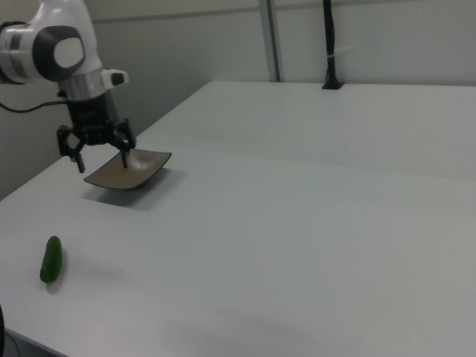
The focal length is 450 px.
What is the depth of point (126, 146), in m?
0.945
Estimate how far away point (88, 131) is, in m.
0.916
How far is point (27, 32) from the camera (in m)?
0.726
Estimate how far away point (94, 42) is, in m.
0.834
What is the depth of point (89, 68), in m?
0.834
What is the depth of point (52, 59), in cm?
72.9
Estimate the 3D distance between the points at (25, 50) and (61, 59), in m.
0.054
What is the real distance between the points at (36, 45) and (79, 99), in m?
0.149
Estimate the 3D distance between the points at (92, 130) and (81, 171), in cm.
10.1
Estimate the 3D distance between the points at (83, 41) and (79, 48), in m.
0.035
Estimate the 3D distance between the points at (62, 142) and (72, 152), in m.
0.030
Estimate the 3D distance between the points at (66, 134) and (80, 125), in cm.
6.0
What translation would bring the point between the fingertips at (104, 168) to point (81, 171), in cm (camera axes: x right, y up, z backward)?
-4.5, -0.7, 1.4
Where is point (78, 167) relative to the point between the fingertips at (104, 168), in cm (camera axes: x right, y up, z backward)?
-5.0, 0.1, 1.9
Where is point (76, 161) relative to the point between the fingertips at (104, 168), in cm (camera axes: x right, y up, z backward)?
-5.3, 1.5, 2.3
